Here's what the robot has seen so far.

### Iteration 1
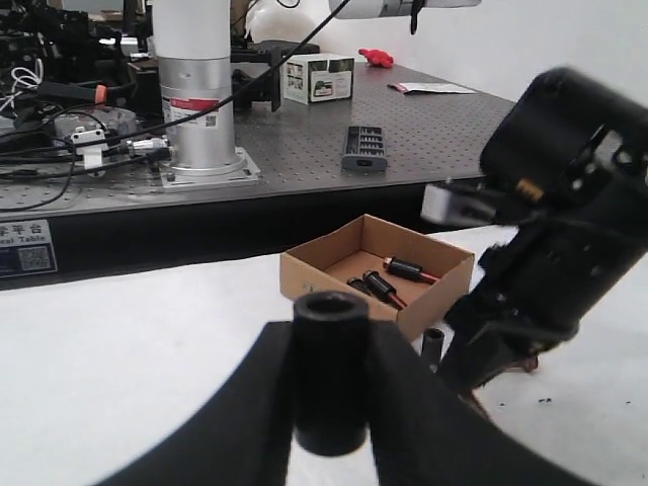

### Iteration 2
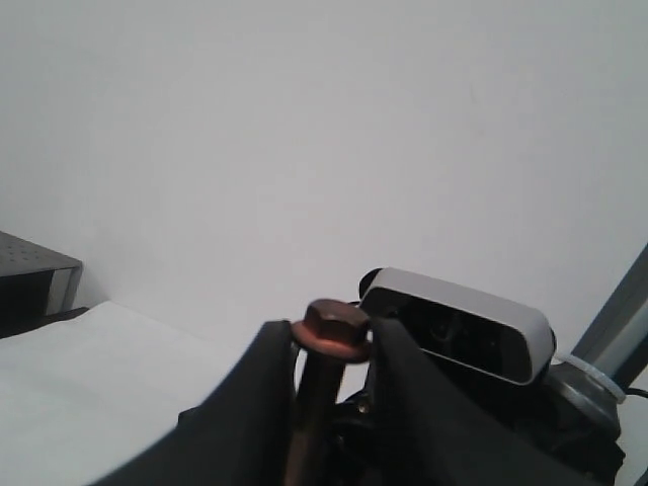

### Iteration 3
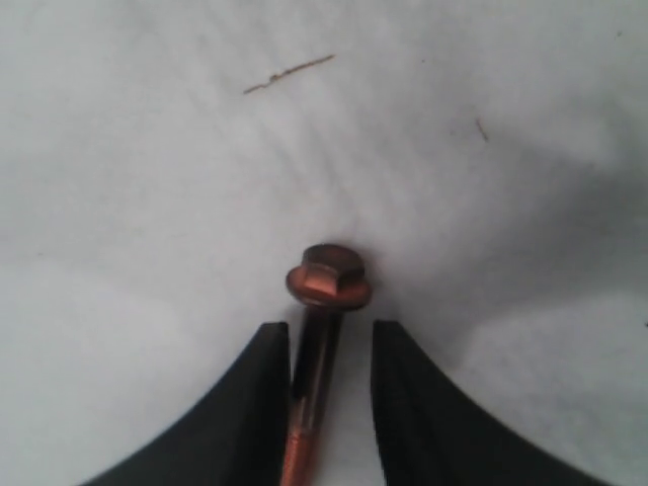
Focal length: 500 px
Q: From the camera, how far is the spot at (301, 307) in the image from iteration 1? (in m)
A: 0.110 meters
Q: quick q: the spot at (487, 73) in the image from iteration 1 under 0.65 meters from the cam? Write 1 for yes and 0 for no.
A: 0
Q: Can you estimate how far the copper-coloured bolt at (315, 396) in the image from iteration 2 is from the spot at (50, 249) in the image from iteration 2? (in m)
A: 0.813 meters
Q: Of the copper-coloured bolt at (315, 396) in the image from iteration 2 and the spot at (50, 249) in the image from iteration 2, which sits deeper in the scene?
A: the spot at (50, 249) in the image from iteration 2
